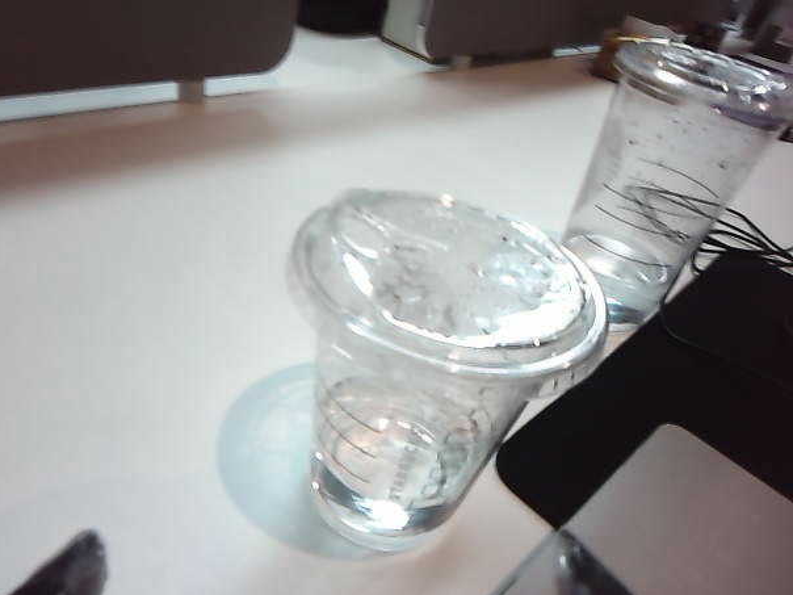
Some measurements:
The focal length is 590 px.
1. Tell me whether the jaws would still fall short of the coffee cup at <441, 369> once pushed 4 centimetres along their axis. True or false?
true
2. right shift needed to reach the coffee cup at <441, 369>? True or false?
true
